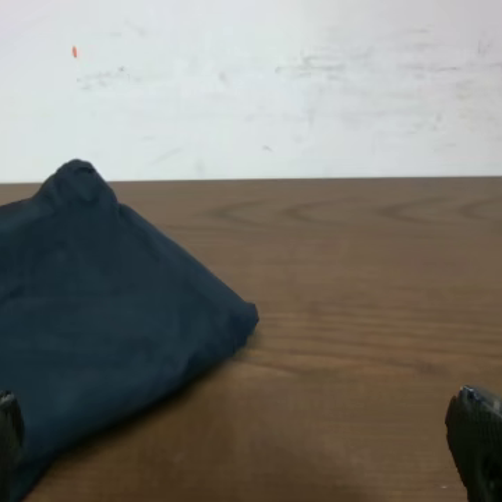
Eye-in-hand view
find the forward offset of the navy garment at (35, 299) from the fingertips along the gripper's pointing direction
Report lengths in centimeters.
It's 18.3 centimeters.
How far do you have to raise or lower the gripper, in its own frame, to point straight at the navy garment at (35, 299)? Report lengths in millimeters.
It's 87 millimeters down.
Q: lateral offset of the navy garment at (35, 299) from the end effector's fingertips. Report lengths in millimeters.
Looks like 132 millimeters left.
